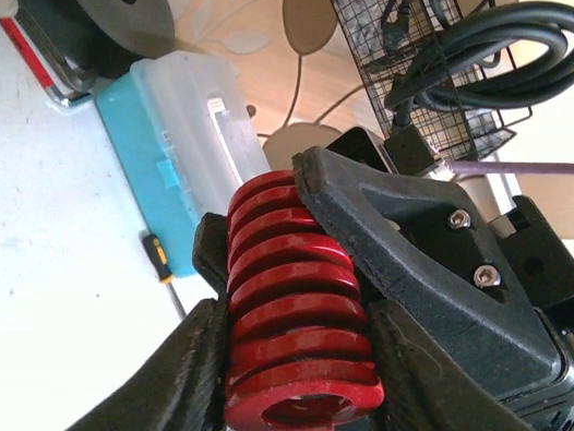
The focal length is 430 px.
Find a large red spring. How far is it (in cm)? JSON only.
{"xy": [302, 373], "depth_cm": 7.3}
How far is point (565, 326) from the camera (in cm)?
13.9
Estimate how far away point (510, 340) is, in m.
0.103
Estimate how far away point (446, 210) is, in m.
0.129
